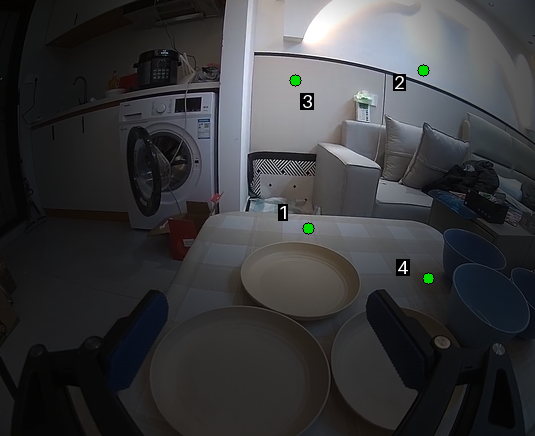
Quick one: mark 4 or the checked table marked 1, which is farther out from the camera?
checked table marked 1
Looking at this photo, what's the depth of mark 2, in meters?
1.44
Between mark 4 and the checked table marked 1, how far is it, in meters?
0.31
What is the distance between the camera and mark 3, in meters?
1.55
